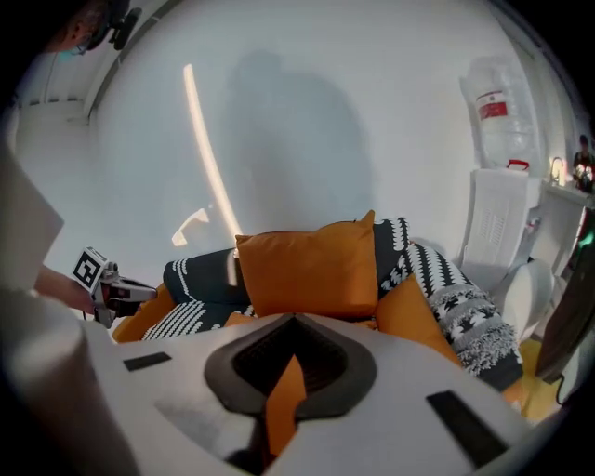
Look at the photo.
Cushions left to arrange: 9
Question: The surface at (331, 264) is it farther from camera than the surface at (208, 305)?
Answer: no

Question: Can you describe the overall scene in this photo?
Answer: A gripper is in the foreground, facing a sofa with orange cushions and black-and-white patterned fabric against a pale wall. Another gripper with a black-and-white square marker is on the left, held by a hand. On the right, a large clear water bottle sits on top of a white unit.

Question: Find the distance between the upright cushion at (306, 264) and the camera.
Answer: ~0.423 m

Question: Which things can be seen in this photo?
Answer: There are orange cushions, black-and-white patterned fabric, a large clear water bottle on a white unit, a pale wall and two grippers.

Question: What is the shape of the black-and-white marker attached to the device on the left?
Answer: Square

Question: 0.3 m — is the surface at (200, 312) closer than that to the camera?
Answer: no

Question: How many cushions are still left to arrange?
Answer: There are 9 cushions left to arrange.

